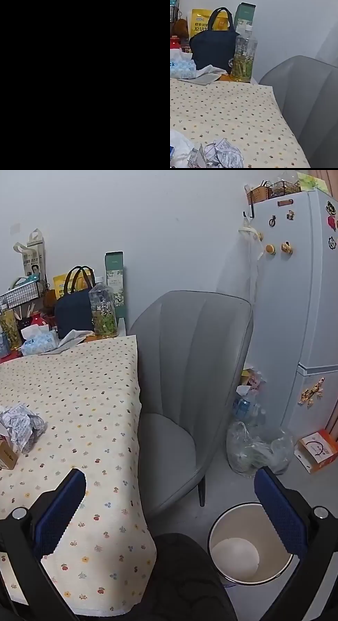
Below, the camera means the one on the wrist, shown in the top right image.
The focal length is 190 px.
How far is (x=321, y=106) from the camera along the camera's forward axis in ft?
2.292

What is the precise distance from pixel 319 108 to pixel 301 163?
390 mm

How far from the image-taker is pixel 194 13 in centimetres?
87.6

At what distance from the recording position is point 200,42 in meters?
0.769

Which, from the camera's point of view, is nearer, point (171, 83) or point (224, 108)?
point (224, 108)

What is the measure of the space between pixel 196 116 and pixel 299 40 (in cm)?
96.6

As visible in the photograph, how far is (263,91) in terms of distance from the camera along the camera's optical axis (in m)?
0.701

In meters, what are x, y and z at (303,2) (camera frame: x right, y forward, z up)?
(0.328, 1.134, 0.548)

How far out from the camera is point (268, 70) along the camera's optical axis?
1239 millimetres

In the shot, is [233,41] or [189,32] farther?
[189,32]

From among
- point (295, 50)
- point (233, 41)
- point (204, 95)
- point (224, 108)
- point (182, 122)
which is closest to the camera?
point (182, 122)

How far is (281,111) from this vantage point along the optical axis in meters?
0.790

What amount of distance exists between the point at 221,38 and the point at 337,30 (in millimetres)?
881

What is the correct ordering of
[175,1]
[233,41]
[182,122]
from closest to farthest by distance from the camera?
[182,122]
[233,41]
[175,1]

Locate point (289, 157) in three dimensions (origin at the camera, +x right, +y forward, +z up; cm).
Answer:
(7.7, 36.9, -15.0)

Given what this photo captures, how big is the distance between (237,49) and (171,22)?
440mm

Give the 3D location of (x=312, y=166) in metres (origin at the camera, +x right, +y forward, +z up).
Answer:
(0.230, 0.644, -0.303)

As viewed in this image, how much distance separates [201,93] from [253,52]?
277 millimetres

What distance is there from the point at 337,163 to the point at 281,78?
411 millimetres

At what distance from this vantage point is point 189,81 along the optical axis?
66.6cm

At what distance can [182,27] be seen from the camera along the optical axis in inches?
38.25

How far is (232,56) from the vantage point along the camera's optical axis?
79.9cm

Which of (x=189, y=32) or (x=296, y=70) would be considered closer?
(x=296, y=70)
